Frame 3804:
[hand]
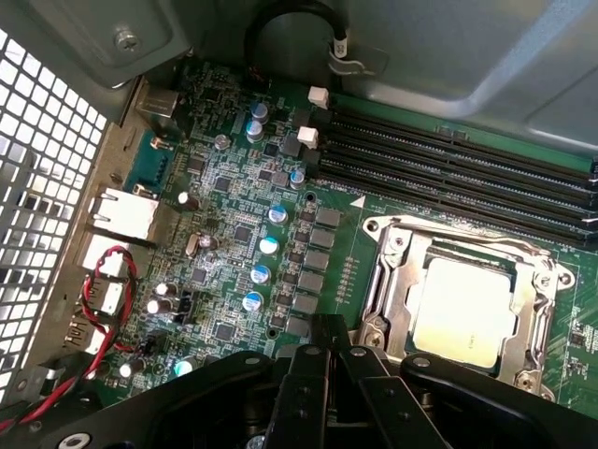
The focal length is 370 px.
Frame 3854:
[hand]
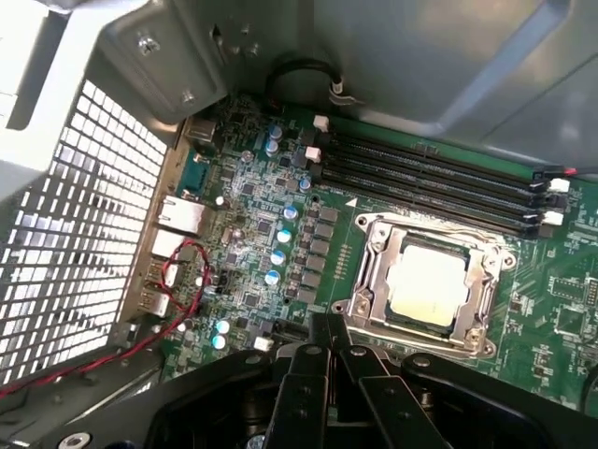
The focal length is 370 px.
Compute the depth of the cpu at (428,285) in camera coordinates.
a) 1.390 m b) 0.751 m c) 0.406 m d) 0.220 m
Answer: d)
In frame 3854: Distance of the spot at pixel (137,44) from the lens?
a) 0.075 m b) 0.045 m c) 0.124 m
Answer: c)
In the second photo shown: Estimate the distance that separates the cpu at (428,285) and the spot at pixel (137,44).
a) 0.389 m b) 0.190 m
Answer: b)
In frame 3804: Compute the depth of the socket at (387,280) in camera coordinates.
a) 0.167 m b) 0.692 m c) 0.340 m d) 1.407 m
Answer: a)
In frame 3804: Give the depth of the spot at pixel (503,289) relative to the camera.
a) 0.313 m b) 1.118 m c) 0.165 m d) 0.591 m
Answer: c)
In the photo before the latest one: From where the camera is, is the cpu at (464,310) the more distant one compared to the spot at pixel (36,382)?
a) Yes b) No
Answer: a)
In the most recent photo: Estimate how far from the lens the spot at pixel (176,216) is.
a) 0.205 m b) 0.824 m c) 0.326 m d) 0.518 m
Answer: a)
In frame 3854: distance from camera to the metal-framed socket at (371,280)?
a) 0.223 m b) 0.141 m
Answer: a)
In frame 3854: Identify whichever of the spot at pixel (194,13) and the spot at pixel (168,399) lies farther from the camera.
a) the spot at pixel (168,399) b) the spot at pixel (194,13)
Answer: b)
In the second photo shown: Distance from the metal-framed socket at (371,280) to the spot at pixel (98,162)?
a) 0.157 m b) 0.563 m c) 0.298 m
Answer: a)
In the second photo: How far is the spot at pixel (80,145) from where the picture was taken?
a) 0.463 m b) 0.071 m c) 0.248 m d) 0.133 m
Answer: d)
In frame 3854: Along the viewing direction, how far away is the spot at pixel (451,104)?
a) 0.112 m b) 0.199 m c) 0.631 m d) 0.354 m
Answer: b)
